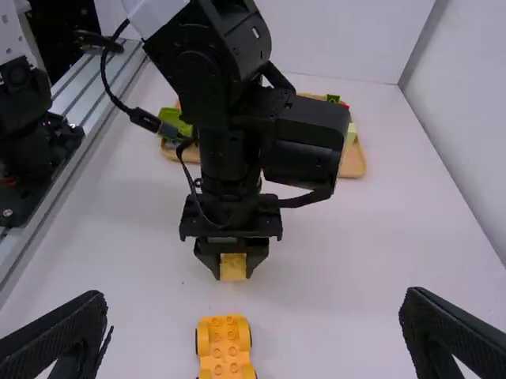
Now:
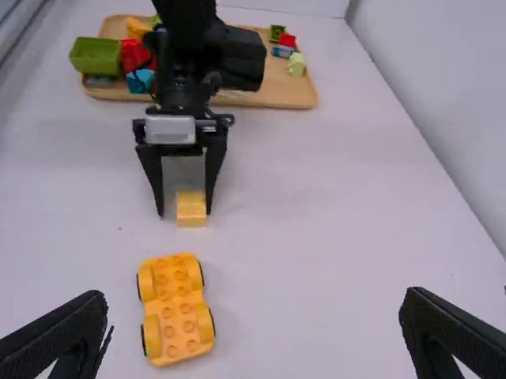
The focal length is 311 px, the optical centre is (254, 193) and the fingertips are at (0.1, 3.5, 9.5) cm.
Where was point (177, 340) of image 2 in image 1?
out of view
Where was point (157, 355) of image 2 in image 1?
out of view
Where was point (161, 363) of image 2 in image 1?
out of view
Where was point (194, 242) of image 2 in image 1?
[245, 303]
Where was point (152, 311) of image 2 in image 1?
[206, 366]
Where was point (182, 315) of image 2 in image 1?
[231, 374]
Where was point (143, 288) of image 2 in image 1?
[200, 343]
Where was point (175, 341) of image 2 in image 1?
out of view
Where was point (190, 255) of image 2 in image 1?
[241, 317]
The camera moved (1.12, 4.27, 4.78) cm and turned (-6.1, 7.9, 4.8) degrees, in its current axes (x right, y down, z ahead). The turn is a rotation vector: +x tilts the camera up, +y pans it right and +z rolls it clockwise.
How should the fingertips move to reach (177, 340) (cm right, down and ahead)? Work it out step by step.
In image 1: out of view, so can't triangulate
Estimated depth ≈ 25.7 cm
Right of the camera ≈ -6.4 cm
Down from the camera ≈ 12.3 cm
Offset = (right, down, depth) - fingertips = (-6.4, 12.3, 25.7) - (0.1, 3.5, 9.5) = (-6.5, 8.8, 16.2) cm
Would closing now pinch that exact spot? no
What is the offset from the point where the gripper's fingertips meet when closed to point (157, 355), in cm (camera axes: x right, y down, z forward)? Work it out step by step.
In image 1: out of view, so can't triangulate
Estimated depth ≈ 24.7 cm
Right of the camera ≈ -7.7 cm
Down from the camera ≈ 13.1 cm
Offset = (right, down, depth) - fingertips = (-7.7, 13.1, 24.7) - (0.1, 3.5, 9.5) = (-7.8, 9.6, 15.2) cm
Would closing now pinch that exact spot? no
